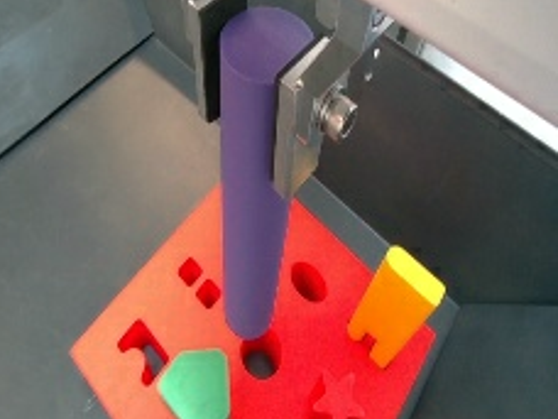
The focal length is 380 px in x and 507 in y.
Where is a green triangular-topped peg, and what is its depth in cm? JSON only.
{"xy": [197, 388], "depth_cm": 21.9}
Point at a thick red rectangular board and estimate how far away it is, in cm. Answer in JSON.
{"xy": [312, 336], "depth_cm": 33.8}
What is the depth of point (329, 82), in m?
0.112
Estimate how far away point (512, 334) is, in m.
0.345
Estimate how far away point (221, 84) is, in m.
0.142
